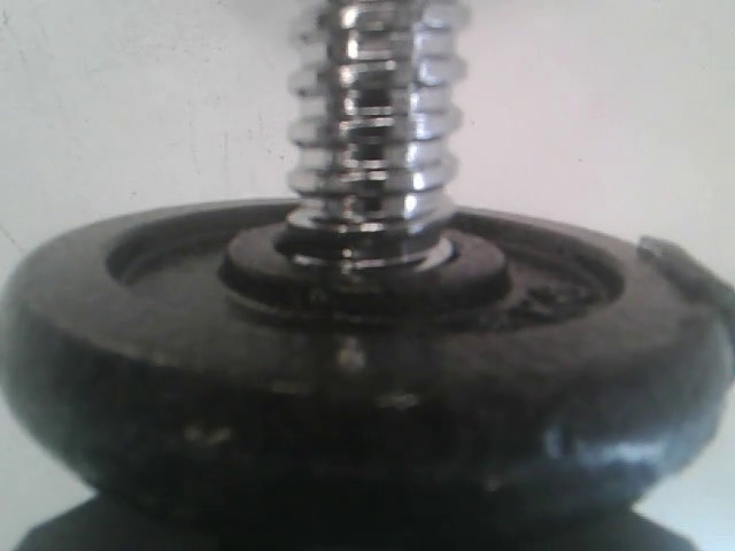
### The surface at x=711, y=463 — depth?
23.3 cm.

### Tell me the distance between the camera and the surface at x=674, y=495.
22.4 cm.

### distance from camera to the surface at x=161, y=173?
14.2 cm.

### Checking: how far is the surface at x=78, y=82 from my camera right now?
13.3 cm.

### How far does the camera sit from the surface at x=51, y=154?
13.4 cm.

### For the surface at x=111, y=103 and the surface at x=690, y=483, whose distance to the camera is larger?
The surface at x=690, y=483.

